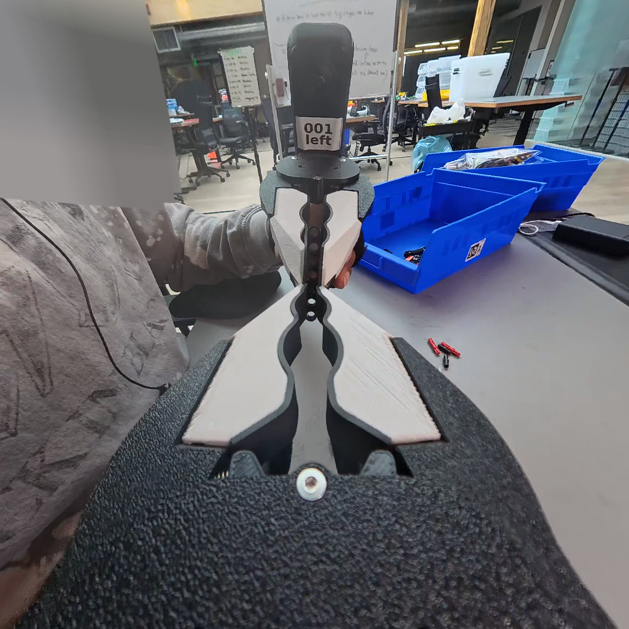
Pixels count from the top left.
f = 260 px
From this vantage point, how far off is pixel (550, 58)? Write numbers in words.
Four hundred forty-two centimetres.
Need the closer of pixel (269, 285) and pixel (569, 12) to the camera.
Pixel (269, 285).
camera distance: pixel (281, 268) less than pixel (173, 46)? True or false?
True.
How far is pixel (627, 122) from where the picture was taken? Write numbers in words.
Three hundred fifty-one centimetres.
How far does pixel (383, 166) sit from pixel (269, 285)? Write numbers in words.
Four hundred thirty-seven centimetres.
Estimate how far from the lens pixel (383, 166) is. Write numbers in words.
Four hundred three centimetres.
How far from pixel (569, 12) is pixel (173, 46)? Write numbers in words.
Six hundred fifty-nine centimetres.
